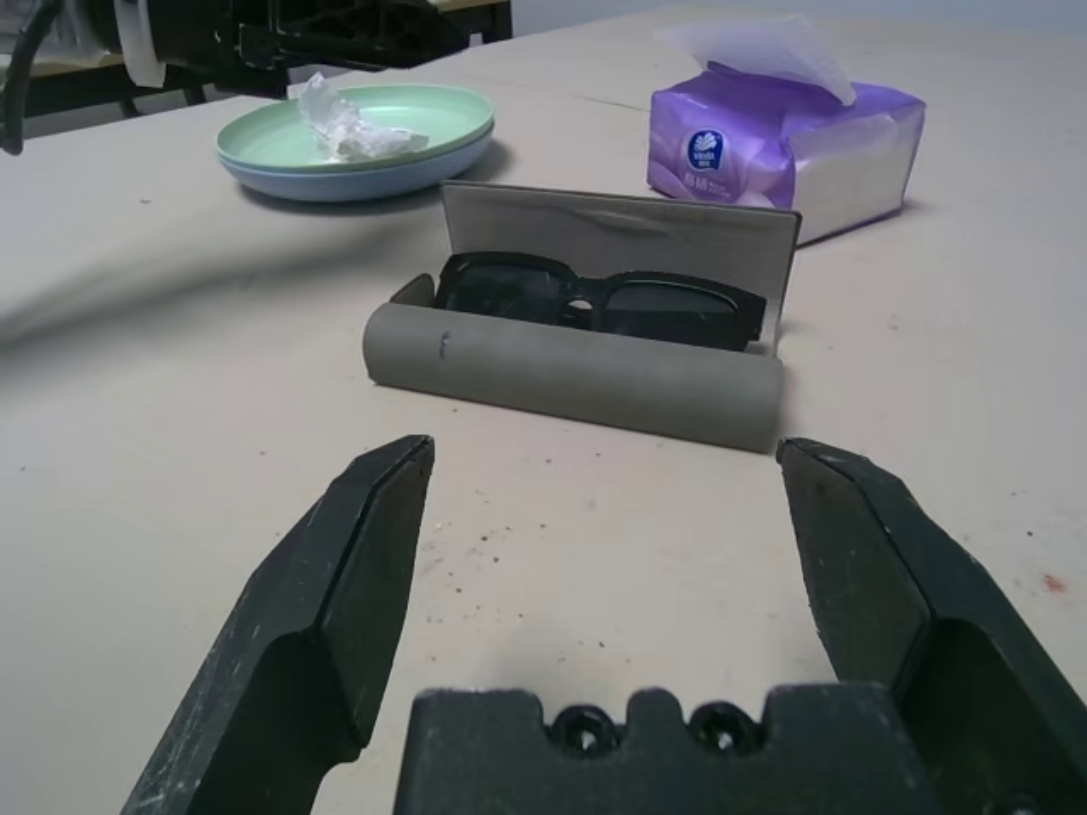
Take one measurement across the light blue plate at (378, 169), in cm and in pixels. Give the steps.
Actual span ≈ 14.9 cm
Endpoints: (240, 182), (477, 160)
Apparent span = √((477 - 240)² + (182 - 160)²) = 238 px
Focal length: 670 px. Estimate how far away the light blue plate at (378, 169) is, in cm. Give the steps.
Depth = focal length × actual span / apparent span = 670 × 14.9 / 238 = 41.9 cm
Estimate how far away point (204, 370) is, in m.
0.266
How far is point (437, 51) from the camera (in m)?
0.277
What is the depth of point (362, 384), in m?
0.257
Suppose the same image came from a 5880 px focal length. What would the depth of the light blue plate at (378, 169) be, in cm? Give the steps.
Depth = focal length × actual span / apparent span = 5880 × 14.9 / 238 = 368.1 cm
